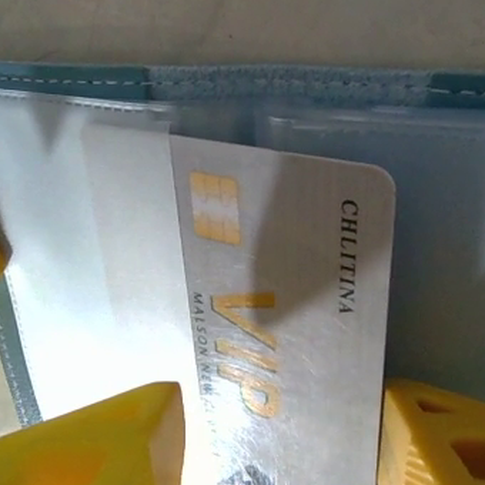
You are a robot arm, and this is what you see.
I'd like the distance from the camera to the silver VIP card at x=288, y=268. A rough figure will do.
8 cm.

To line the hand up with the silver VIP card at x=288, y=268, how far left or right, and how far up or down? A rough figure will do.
0 cm right, 3 cm up.

